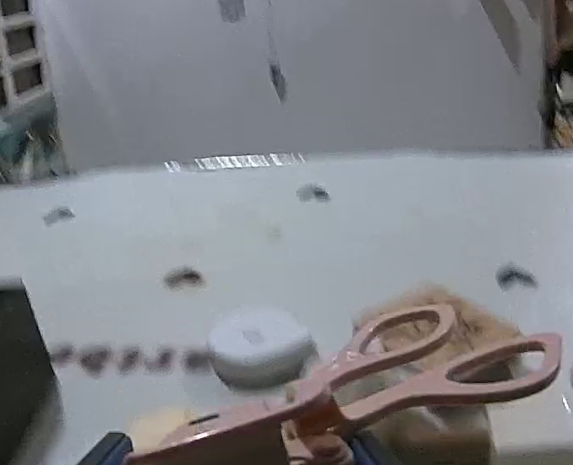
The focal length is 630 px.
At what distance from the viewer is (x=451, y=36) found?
1236 millimetres

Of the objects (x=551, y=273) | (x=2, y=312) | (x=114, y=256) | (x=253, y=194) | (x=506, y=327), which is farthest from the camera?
(x=253, y=194)

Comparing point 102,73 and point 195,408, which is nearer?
point 195,408

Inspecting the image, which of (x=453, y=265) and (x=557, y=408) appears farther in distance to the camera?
(x=453, y=265)

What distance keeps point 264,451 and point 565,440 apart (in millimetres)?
178

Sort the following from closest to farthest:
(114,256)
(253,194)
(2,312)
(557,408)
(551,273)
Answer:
(557,408) < (2,312) < (551,273) < (114,256) < (253,194)

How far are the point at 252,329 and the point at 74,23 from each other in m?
1.232

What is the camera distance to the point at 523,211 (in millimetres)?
489

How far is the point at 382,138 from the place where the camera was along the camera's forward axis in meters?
1.344

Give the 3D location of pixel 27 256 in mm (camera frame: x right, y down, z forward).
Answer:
(-225, 18, 517)

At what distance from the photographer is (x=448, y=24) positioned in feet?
4.022

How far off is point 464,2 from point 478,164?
75.8cm

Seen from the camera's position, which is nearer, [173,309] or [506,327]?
[506,327]

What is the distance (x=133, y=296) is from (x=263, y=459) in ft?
1.109

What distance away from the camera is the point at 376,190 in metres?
0.557

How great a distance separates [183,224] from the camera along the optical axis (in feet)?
1.767

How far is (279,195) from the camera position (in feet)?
1.885

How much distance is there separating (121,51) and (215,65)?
224 mm

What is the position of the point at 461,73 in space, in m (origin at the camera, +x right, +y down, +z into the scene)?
(0.368, -0.338, 1.264)

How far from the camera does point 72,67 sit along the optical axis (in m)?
1.392

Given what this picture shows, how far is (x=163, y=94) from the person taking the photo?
4.557ft

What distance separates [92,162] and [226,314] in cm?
118.1

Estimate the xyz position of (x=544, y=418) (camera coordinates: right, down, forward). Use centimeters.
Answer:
(11.2, 7.8, 24.7)
